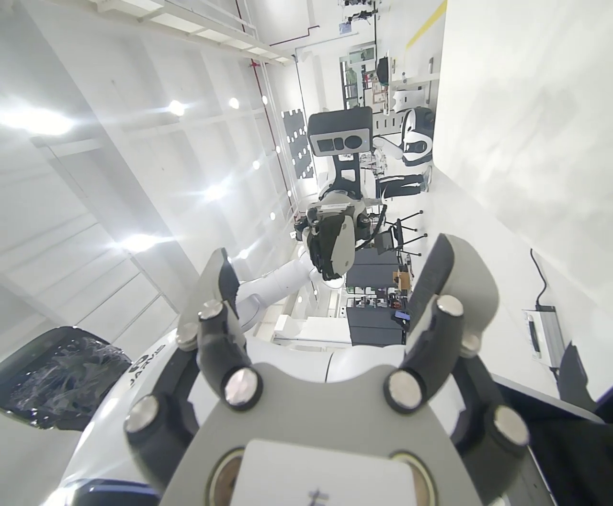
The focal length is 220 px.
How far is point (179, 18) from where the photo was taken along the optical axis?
428.0cm

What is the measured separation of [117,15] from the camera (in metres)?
3.80

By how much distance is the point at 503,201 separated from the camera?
0.899 ft

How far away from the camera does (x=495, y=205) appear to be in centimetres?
28.8

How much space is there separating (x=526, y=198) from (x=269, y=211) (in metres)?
7.27

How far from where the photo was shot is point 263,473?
47 mm

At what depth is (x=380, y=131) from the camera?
321.7cm

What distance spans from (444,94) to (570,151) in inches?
14.64

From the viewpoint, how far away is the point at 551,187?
0.21 metres

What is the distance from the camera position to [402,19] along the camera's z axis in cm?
368.4

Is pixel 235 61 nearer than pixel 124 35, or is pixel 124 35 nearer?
pixel 124 35

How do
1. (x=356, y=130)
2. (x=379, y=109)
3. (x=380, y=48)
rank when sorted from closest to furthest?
(x=356, y=130) → (x=379, y=109) → (x=380, y=48)

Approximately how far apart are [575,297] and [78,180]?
582.6 centimetres

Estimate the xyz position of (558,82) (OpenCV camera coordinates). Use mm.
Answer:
(212, -140, 193)

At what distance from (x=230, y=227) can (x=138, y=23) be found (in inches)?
170.72

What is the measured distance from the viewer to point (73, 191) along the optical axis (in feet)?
11.29

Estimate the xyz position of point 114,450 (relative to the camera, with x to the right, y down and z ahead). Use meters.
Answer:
(-0.293, 0.298, 0.294)

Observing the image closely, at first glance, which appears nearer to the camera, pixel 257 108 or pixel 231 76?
pixel 231 76

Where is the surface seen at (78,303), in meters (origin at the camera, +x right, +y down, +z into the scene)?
(-4.025, 1.083, 3.477)

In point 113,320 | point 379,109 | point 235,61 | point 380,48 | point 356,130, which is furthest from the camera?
point 235,61

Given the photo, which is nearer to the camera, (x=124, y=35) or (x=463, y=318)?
(x=463, y=318)

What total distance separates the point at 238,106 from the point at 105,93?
300.8 cm

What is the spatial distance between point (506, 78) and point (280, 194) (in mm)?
7708
